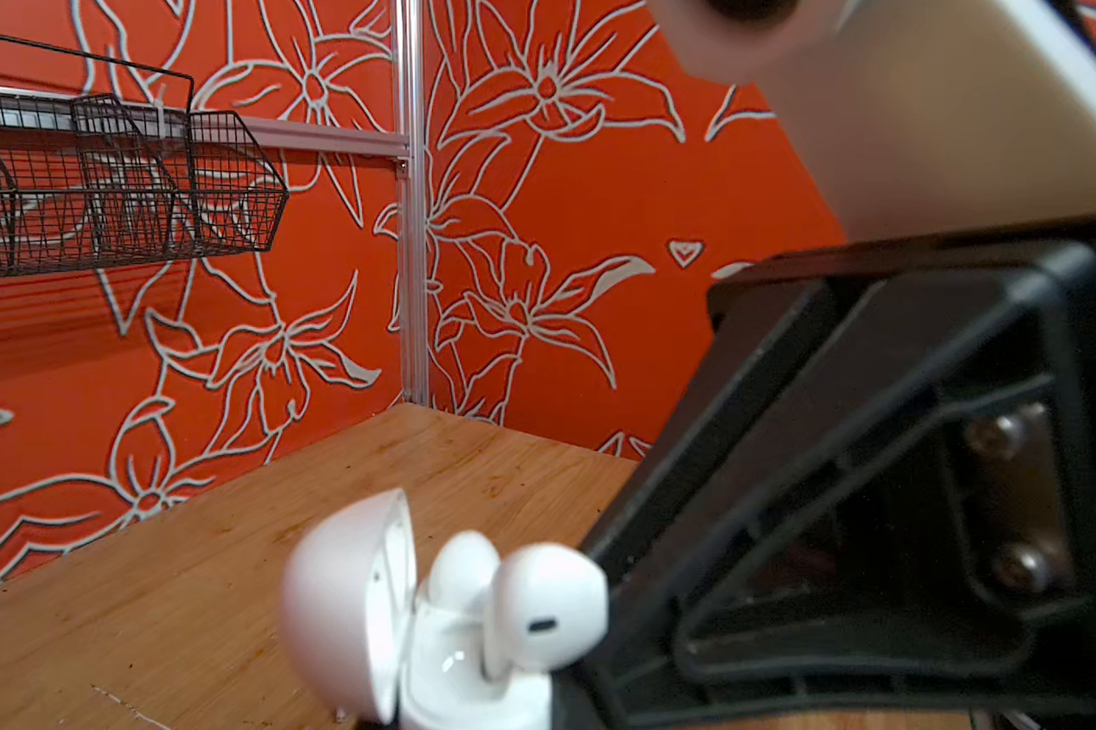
Operator: would the white earbud at <549, 586> be more than 0.72 centimetres across
Write 1 for yes and 0 for no.
Robot: 1
Operator: What's the distance from my viewpoint to the white earbud at <549, 586> (centimetres)? Digits only.
Robot: 8.0
